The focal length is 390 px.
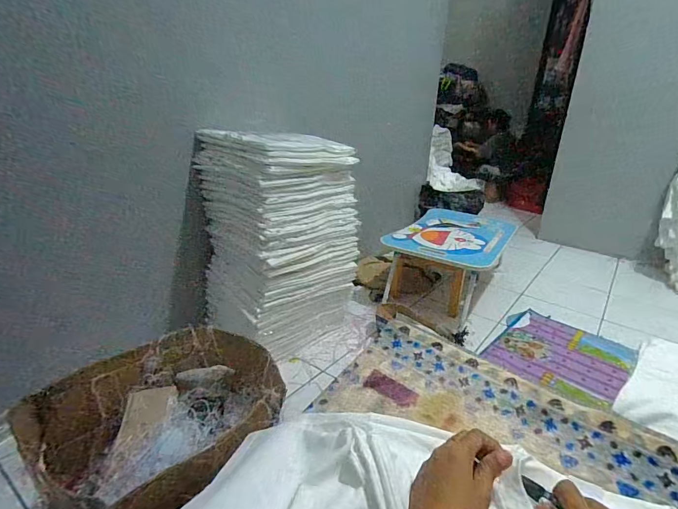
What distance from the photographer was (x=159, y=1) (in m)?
0.981

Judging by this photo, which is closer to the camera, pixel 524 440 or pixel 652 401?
pixel 524 440

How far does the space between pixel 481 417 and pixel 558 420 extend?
0.304ft

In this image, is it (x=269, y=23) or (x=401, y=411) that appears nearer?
(x=401, y=411)

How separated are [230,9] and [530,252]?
1.759 metres

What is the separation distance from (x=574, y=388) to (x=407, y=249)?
0.641m

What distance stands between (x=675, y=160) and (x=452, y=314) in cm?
168.8

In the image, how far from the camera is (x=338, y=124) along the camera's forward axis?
1.743 meters

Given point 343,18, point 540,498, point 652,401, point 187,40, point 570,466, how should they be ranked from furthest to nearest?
point 343,18 → point 187,40 → point 652,401 → point 570,466 → point 540,498

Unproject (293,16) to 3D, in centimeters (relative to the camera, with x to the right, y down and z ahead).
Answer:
(-15.7, -84.8, 141.2)

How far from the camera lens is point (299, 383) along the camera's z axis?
1.042m

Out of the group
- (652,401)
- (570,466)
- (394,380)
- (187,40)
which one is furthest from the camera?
(187,40)

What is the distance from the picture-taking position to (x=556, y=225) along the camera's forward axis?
245.0 cm

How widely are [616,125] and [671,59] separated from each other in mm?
382

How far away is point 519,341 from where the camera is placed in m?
1.269

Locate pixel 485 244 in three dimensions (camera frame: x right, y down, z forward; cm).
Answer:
(54.5, -3.5, 138.8)

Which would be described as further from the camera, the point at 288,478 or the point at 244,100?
the point at 244,100

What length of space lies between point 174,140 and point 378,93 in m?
1.076

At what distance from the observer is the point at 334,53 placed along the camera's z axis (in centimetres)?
158.7

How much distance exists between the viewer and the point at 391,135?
1.895m

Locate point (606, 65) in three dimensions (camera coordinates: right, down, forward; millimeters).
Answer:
(1461, -1029, 1991)

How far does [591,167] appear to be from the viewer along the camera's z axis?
7.395ft

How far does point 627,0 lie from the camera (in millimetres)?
1771
